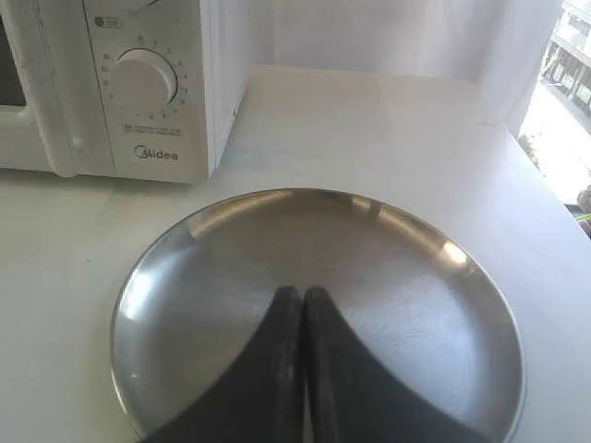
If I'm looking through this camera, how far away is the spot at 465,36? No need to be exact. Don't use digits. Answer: seventy-four centimetres
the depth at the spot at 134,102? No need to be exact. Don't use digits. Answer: thirty-five centimetres
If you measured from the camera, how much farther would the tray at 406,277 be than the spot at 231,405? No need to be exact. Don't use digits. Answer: twenty-nine centimetres
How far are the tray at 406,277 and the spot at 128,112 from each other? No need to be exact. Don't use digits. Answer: twenty-six centimetres
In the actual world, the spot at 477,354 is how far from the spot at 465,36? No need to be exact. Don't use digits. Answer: sixty centimetres
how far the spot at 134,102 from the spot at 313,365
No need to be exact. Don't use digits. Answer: thirty-two centimetres
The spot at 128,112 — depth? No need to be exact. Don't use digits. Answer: thirty-seven centimetres
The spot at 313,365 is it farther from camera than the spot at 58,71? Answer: nope
